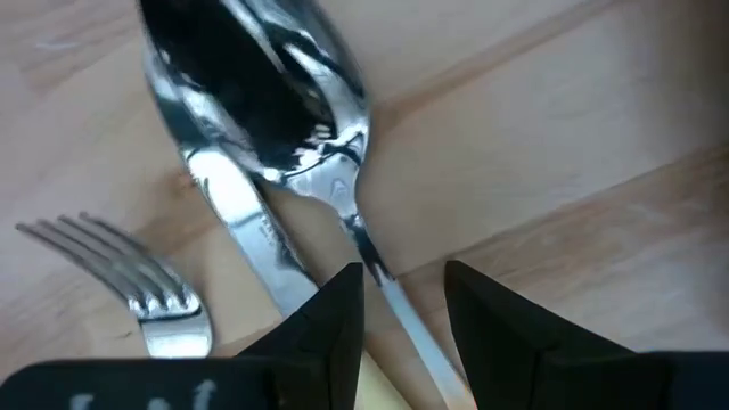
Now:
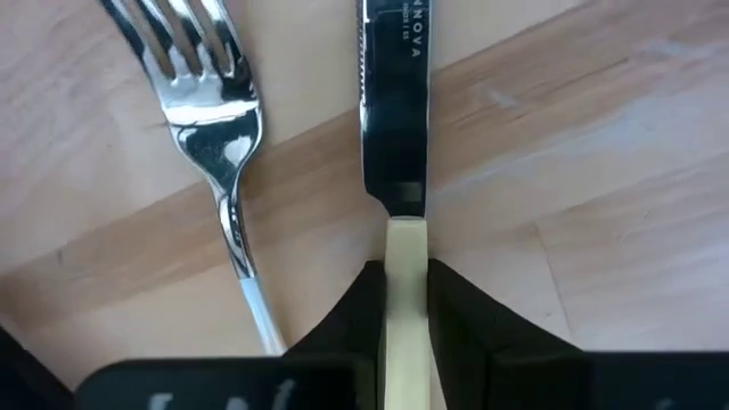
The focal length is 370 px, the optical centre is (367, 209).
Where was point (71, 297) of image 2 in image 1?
out of view
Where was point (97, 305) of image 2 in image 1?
out of view
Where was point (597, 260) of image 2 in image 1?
out of view
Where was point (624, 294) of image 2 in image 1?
out of view
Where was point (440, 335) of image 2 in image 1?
on the gripper
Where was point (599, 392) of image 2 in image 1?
on the gripper
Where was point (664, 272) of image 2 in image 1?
out of view
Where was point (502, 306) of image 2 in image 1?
on the gripper
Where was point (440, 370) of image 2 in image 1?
on the gripper
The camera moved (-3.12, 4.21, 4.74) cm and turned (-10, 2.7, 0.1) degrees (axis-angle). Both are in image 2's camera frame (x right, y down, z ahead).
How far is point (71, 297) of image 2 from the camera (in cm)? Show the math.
Match in image 1: out of view, so can't triangulate
Depth by eye: about 11.3 cm
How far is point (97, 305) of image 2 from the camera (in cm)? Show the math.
Match in image 1: out of view, so can't triangulate
Depth by eye: about 11.3 cm
